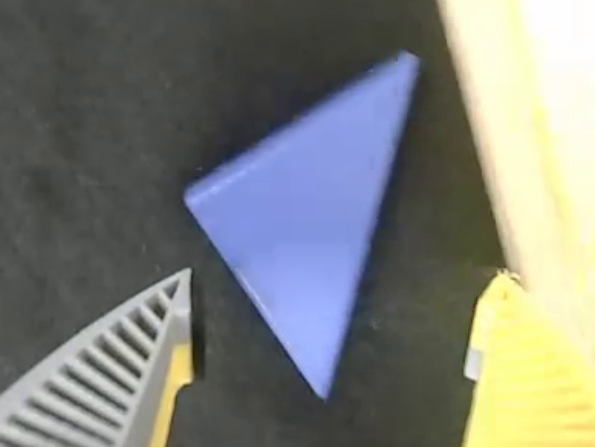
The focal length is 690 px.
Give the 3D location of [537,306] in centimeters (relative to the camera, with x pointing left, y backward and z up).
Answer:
(-4.2, -12.9, -1.5)

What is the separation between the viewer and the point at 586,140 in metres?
0.125

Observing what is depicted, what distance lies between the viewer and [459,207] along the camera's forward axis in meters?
0.134

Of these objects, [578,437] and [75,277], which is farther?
[75,277]

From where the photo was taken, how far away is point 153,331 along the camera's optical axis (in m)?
0.110

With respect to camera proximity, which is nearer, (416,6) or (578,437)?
(578,437)

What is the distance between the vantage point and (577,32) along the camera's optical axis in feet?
0.392

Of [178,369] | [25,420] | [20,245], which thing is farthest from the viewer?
[20,245]

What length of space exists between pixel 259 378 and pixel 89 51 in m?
0.072

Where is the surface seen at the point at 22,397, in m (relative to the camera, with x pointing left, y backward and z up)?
(0.037, -0.093, -0.024)

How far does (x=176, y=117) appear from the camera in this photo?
0.413ft

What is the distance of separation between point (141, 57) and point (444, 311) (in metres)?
0.075

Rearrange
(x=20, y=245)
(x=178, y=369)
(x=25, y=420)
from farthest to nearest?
(x=20, y=245) > (x=178, y=369) > (x=25, y=420)

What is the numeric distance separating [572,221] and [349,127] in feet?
0.141

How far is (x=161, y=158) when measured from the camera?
12.8 cm

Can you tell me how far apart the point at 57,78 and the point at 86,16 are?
0.50 inches

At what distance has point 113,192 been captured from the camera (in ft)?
0.425

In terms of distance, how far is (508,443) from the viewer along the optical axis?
9.3 centimetres

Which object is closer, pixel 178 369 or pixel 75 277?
pixel 178 369

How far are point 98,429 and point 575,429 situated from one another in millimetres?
62

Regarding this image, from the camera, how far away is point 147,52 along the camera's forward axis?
122mm

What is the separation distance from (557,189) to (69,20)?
3.60 inches

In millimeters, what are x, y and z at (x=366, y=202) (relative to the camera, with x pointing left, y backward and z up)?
(-12, -127, 4)
